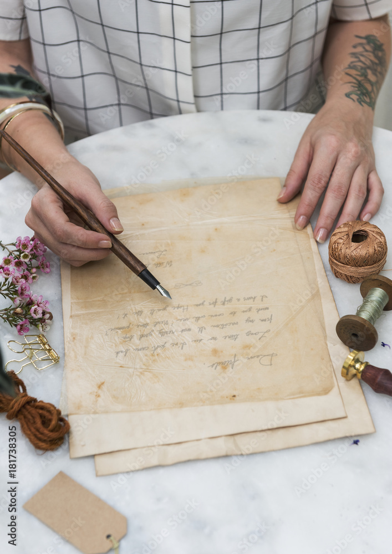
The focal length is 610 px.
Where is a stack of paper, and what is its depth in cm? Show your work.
Pixel: (205, 334)
Edge pixels: (70, 436), (319, 256)
Span in pixels = √((319 - 70)² + (436 - 256)²) = 307 px
True span ≈ 28.3 cm
Distance = focal length · true span / span in pixels = 610 · 28.3 / 307 = 56.2 cm
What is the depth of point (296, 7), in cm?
73.1
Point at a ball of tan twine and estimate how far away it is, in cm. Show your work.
Pixel: (357, 251)
Edge pixels: (339, 278), (373, 225)
Span in pixels = √((373 - 339)² + (278 - 225)²) = 63 px
True span ≈ 6.1 cm
Distance = focal length · true span / span in pixels = 610 · 6.1 / 63 = 59.1 cm
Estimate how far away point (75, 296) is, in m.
0.60
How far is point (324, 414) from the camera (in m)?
0.51
